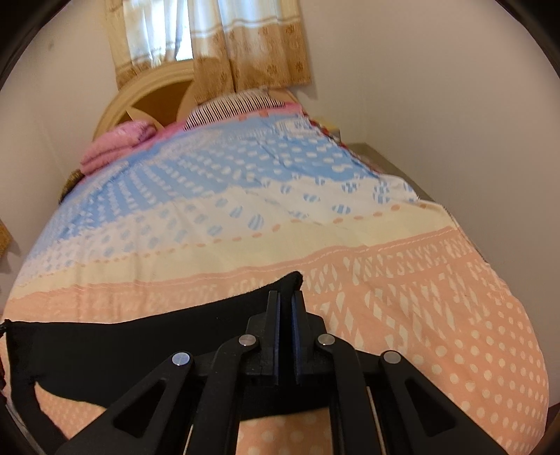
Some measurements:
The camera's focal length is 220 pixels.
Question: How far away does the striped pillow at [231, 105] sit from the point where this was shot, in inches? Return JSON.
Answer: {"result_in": 44.6}

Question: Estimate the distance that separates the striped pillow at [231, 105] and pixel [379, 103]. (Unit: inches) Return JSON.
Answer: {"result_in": 42.2}

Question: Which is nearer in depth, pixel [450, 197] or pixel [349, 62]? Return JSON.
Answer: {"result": "pixel [450, 197]"}

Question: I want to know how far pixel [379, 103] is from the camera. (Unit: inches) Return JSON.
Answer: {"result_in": 49.2}

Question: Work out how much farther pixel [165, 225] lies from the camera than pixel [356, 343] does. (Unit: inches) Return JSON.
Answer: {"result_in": 9.1}

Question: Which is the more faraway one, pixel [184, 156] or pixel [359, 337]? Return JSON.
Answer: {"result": "pixel [184, 156]"}

